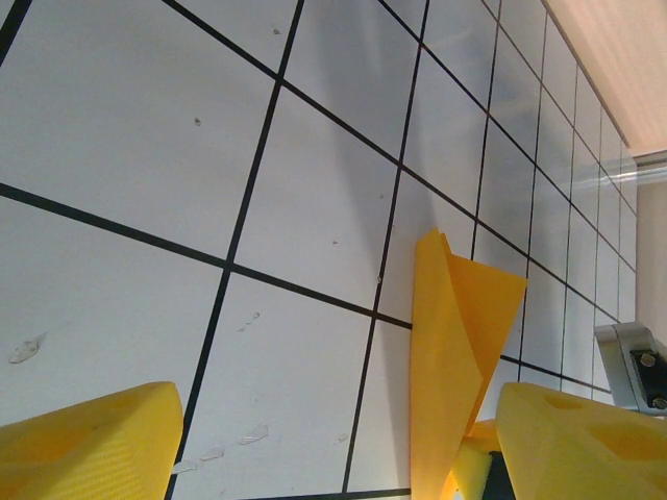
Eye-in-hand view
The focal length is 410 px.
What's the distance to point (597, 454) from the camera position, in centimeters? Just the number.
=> 6.2
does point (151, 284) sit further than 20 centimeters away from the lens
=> no
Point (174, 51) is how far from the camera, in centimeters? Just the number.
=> 17.4
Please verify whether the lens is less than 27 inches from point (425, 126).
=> yes
